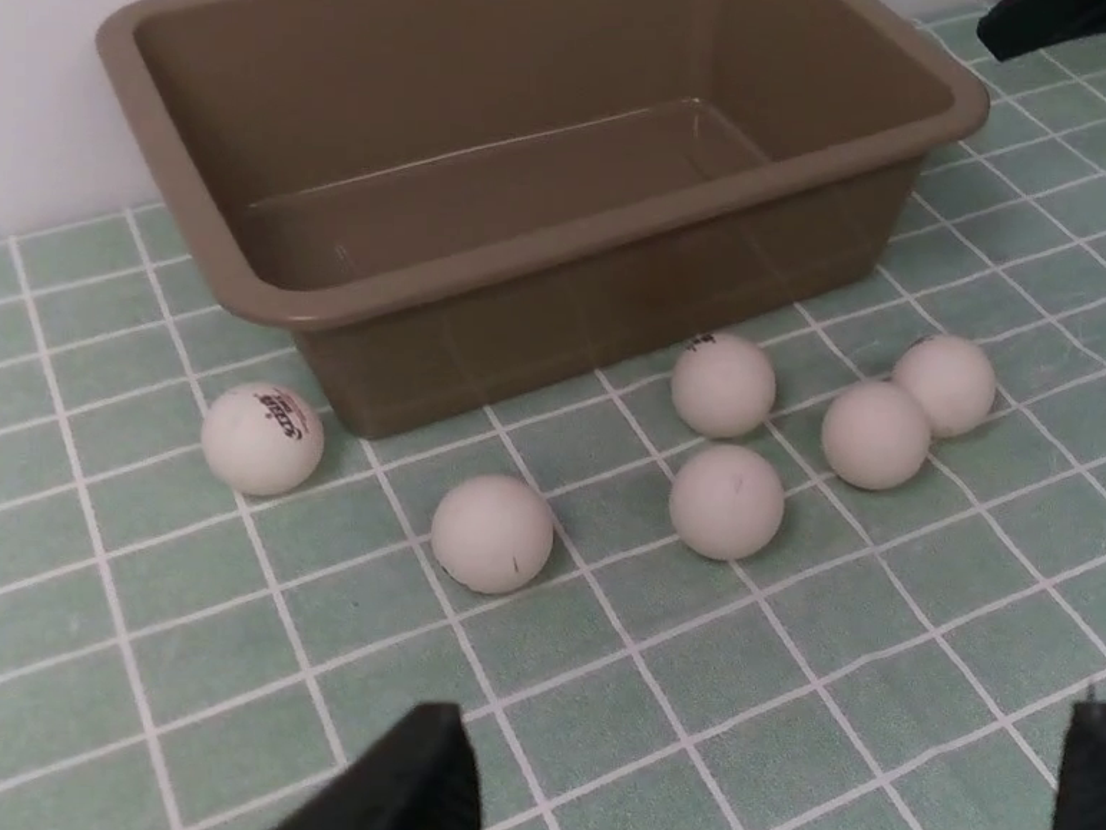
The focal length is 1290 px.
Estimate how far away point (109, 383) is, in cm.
50.0
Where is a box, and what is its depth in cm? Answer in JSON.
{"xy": [529, 149], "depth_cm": 63.6}
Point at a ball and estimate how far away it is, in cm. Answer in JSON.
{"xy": [261, 426], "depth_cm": 44.2}
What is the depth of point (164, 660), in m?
0.414
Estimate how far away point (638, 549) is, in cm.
46.1
